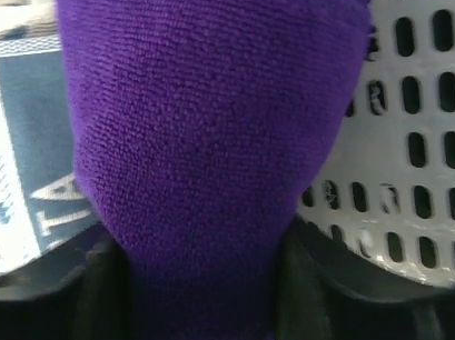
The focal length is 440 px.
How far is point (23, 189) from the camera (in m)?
0.15
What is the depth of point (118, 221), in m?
0.09
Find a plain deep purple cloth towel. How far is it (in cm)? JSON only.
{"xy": [215, 12], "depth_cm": 7.5}
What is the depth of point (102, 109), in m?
0.09
